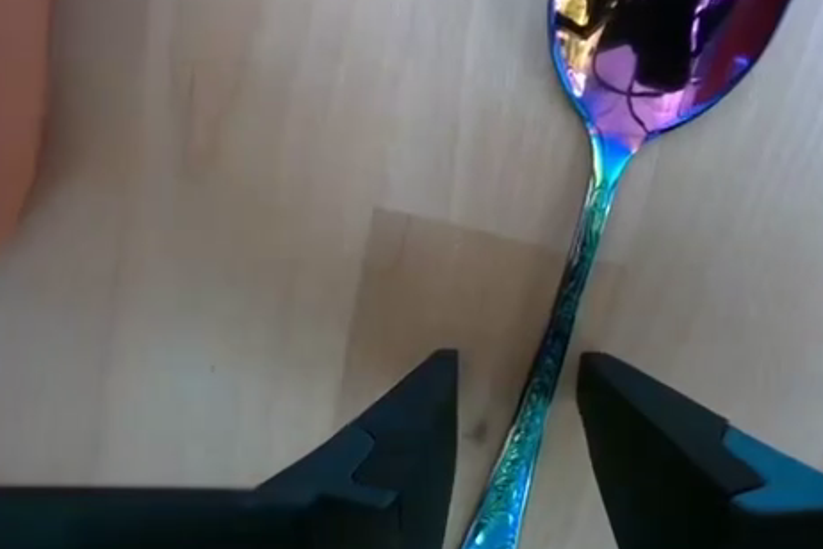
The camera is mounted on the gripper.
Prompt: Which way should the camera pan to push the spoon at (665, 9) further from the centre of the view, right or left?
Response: left

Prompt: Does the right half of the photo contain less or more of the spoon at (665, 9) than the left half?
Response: more

